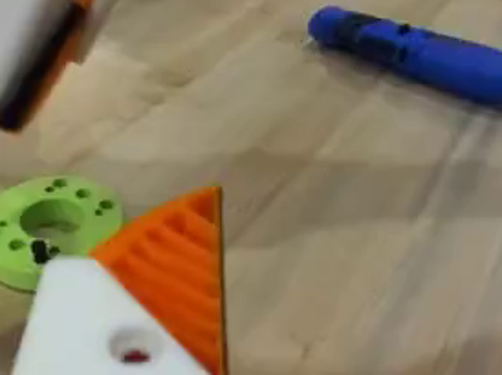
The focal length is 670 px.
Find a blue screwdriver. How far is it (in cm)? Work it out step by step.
Location: (453, 63)
Edges: (421, 81), (437, 32)
Apparent size = sqrt((437 - 421)**2 + (81 - 32)**2) = 52 px
Real size ~ 4.5 cm
Depth = focal length * real size / apparent size = 670 * 4.5 / 52 = 58.0 cm
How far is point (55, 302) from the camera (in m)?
0.157
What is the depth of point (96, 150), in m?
0.498
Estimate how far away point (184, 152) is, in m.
0.502
